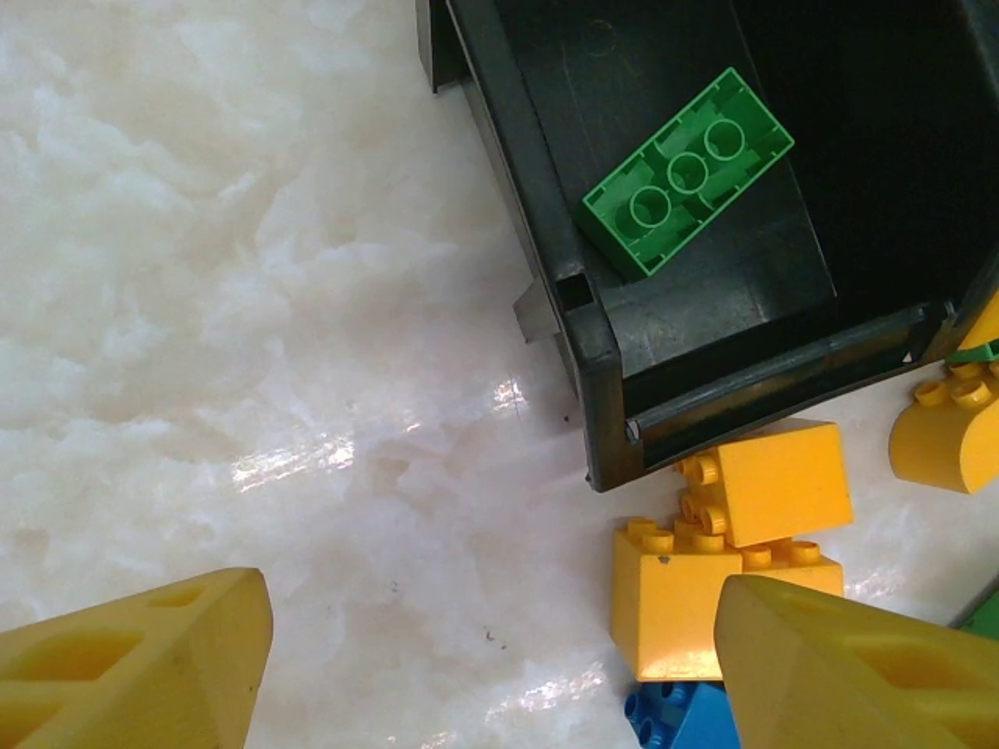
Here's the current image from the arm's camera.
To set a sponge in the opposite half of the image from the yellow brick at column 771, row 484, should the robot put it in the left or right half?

Left.

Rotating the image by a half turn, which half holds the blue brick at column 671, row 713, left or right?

Left.

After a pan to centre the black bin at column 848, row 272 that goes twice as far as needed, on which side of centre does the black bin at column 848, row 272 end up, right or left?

Left.

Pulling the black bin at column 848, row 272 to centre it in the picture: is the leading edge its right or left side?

Left.

